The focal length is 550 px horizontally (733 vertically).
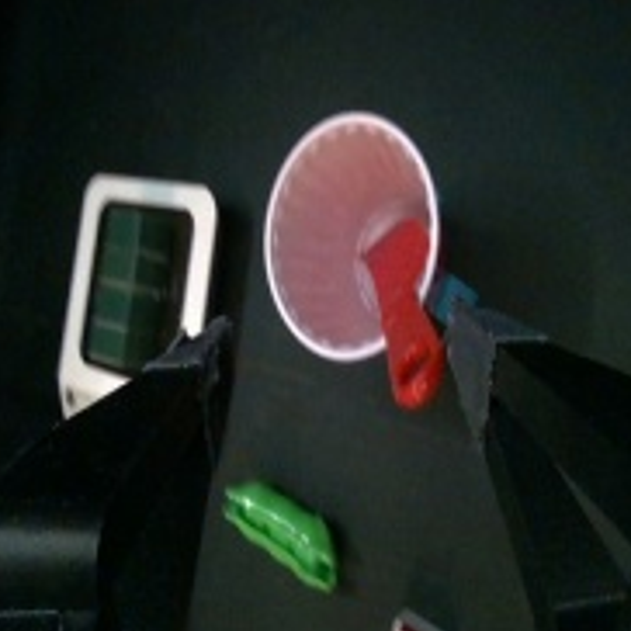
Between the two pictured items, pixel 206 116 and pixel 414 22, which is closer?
pixel 414 22

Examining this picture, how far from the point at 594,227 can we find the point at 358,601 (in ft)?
0.808

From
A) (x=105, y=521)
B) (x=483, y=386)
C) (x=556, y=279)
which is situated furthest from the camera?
(x=556, y=279)

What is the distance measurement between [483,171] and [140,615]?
32.6cm

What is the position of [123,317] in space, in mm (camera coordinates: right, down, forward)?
(-149, 1, 422)

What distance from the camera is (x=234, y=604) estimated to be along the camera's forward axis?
438 mm

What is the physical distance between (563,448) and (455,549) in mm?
294

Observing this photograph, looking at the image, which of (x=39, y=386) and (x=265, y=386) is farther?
(x=39, y=386)

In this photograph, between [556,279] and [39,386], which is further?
[39,386]

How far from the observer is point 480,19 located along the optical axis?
0.377m

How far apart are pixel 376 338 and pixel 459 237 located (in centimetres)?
10.8

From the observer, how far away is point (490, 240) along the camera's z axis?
36.6 cm

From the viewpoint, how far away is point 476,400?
130mm

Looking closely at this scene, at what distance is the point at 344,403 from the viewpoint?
1.336 feet

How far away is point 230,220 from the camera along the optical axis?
464 millimetres

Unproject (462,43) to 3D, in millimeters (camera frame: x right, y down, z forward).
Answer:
(106, -147, 382)

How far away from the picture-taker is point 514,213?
359 mm

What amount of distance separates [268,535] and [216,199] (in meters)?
0.214

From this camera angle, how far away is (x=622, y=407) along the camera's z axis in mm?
88

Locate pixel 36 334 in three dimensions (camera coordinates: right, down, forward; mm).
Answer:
(-285, 14, 554)

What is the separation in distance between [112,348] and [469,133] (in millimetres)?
292

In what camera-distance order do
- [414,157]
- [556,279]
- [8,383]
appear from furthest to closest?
[8,383], [556,279], [414,157]

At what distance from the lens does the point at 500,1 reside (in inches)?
14.60
